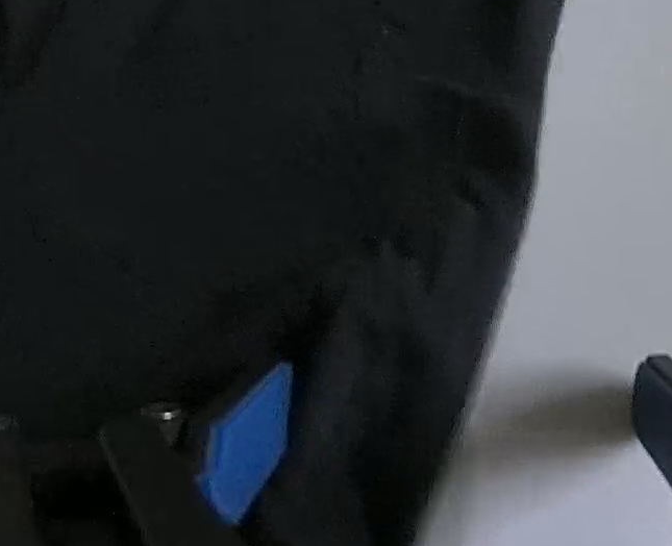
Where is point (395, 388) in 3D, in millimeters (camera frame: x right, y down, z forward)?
(12, 25, 167)

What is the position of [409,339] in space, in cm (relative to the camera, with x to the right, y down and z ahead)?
(1.6, 1.4, 16.9)

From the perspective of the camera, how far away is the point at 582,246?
17.3 centimetres

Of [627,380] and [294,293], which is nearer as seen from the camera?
[627,380]

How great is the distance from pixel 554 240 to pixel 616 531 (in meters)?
0.07

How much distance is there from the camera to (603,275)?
0.555 feet

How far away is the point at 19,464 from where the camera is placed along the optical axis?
0.08 metres

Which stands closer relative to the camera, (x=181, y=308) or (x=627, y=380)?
(x=627, y=380)

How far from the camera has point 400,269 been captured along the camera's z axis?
0.17 meters

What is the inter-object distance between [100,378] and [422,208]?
3.58 inches

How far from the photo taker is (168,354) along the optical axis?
0.613 feet

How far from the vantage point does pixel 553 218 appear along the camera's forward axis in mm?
176

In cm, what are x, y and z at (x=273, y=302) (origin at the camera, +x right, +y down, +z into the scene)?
(-1.5, 0.7, 18.2)

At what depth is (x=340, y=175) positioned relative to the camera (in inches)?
7.37

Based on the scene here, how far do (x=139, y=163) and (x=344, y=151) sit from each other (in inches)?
2.32

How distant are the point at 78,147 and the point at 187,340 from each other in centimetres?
7.0

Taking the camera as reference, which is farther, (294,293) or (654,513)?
(294,293)

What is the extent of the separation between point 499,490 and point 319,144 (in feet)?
0.31

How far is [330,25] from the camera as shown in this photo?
0.20m

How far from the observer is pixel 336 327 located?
17.4 centimetres

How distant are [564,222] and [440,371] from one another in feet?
0.15
